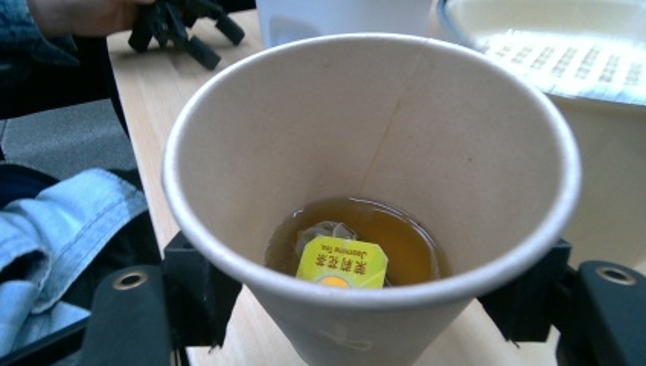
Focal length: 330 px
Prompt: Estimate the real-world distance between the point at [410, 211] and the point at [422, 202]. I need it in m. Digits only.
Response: 0.011

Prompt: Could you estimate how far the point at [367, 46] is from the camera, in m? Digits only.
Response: 0.091

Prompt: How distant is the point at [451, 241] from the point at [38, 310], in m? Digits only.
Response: 0.262

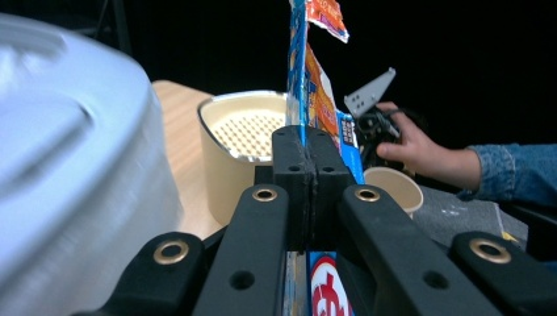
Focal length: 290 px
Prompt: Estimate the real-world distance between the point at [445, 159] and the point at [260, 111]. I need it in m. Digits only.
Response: 0.274

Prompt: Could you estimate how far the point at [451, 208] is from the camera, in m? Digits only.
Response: 1.453

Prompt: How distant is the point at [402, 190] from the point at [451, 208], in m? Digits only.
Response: 1.327

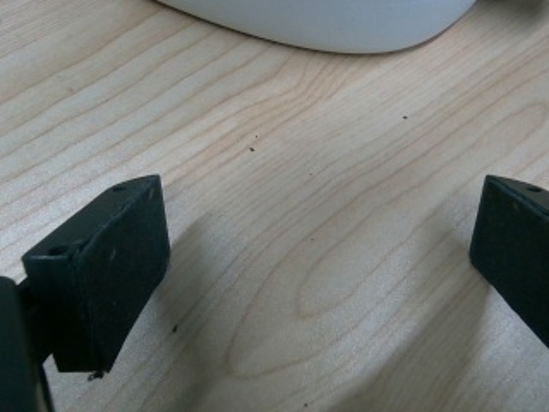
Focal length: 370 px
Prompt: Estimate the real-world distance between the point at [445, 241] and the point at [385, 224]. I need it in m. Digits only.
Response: 0.017

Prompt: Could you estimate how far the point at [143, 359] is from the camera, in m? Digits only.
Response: 0.091

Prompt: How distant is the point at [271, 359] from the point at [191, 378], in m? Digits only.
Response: 0.019

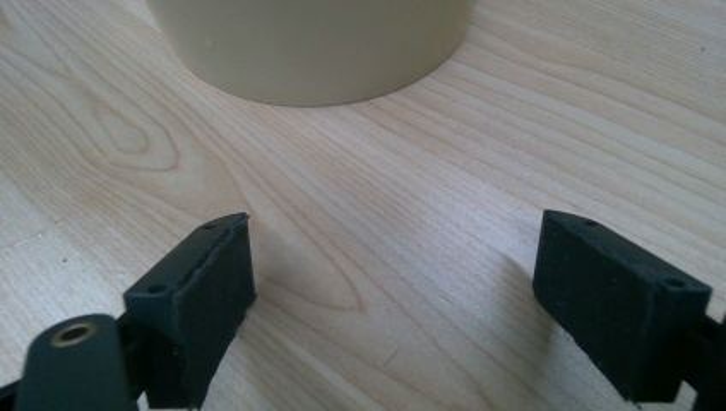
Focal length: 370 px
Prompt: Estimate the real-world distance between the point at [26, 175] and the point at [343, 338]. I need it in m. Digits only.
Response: 0.116

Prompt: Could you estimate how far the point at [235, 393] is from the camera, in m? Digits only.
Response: 0.089

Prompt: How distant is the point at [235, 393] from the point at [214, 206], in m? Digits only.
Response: 0.054

